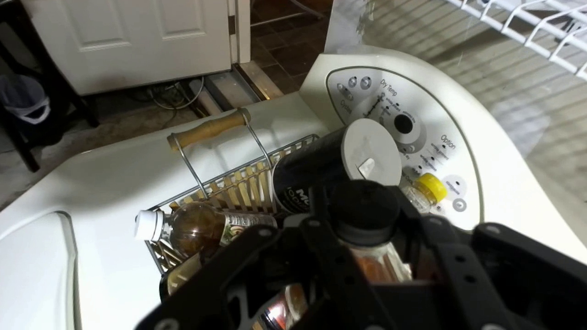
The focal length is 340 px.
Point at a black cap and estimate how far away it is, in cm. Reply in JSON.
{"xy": [363, 207], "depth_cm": 14.5}
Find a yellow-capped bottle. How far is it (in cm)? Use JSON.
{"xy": [424, 193], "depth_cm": 36.0}
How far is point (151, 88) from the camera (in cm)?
195.1
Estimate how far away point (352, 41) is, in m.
0.984
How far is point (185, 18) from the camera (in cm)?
160.9
